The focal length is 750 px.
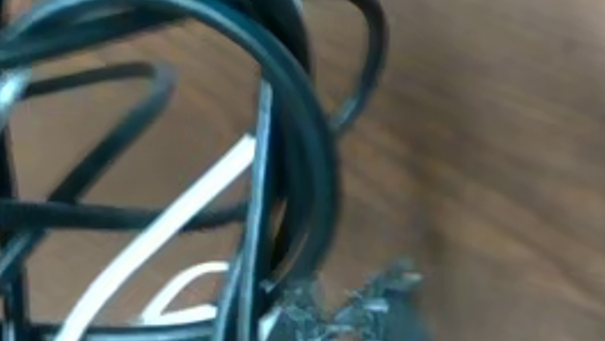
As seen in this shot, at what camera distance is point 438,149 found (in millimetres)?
365

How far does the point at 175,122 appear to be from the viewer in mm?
400

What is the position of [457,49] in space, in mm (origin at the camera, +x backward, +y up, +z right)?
(-391, 65, 83)

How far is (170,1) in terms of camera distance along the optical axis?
10.7cm

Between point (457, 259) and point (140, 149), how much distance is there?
0.173m

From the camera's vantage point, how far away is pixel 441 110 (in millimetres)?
374

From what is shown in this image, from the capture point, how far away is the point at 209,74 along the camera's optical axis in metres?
0.411

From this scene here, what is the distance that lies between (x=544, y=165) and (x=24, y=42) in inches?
11.42

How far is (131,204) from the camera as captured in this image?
38.0 centimetres

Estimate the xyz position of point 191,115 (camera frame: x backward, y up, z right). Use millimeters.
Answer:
(-400, 30, -59)

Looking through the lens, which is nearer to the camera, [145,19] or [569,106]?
[145,19]

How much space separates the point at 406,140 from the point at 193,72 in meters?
0.127

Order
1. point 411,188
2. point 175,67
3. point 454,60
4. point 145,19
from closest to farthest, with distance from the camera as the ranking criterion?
point 145,19 → point 411,188 → point 454,60 → point 175,67

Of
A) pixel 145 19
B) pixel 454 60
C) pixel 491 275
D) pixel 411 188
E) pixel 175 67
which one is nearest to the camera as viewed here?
pixel 145 19

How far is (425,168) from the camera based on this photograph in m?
0.361

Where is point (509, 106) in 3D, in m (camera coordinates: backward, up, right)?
(-0.369, 0.032, 0.104)

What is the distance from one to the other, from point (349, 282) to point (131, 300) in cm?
10.2

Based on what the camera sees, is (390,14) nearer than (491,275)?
No

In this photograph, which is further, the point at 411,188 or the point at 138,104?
the point at 138,104

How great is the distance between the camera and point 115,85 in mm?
419

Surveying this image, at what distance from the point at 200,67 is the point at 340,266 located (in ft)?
0.473

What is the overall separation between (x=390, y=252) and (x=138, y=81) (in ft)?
0.575

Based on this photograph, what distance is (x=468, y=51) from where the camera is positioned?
0.389m
